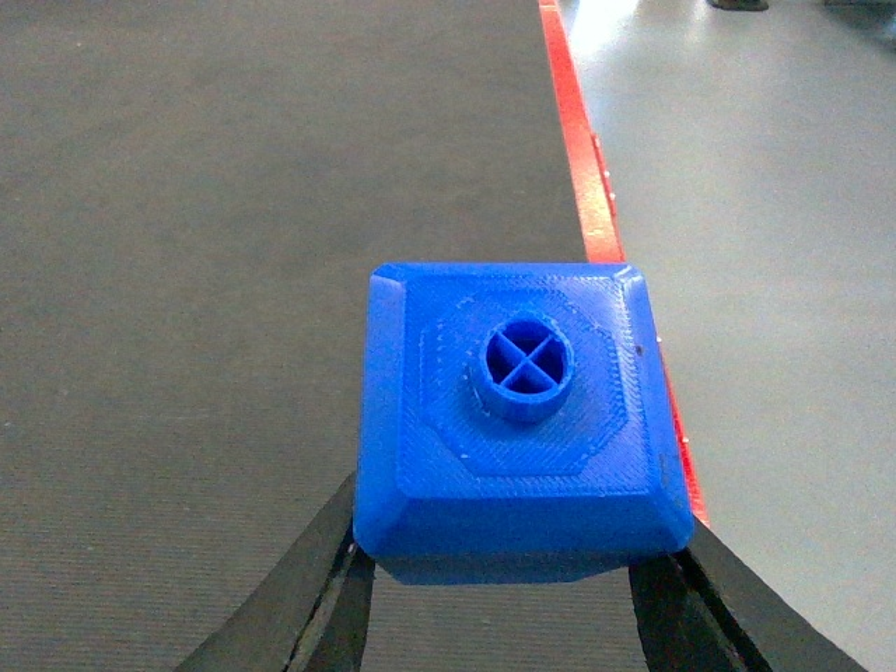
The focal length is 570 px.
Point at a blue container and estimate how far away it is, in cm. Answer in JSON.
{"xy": [518, 461], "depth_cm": 7.0}
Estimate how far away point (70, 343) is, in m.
0.380
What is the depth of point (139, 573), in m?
0.275
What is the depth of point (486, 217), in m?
0.492
